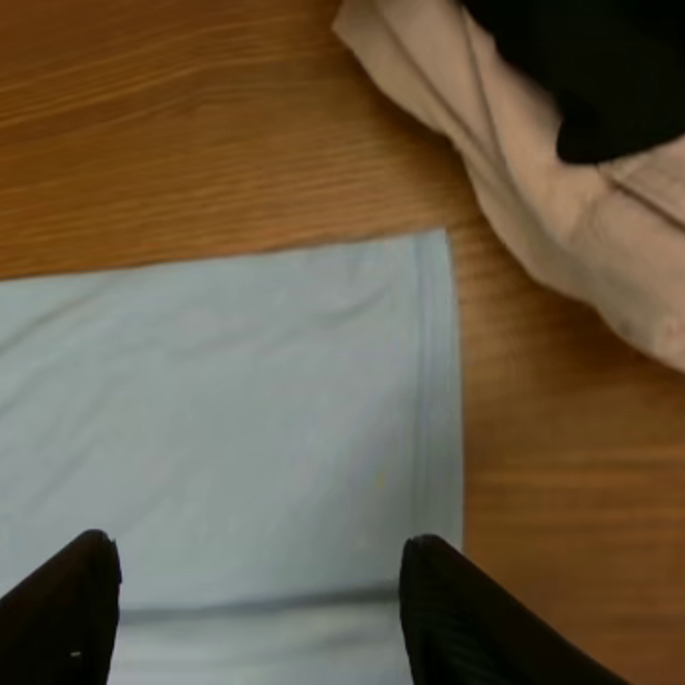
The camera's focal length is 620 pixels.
<question>how much do we translate the arm in the plane normal to the approach direction to target the black garment at (636,59)</question>
<answer>10.9 cm to the right / 7.1 cm up</answer>
<question>How far laterally do the gripper fingers have to travel to be aligned with the blue cloth at (200,408)?</question>
<answer>3.1 cm to the left</answer>
<question>Forward distance along the gripper's axis, fingertips to the black garment at (636,59)?</question>
<answer>~12.3 cm</answer>
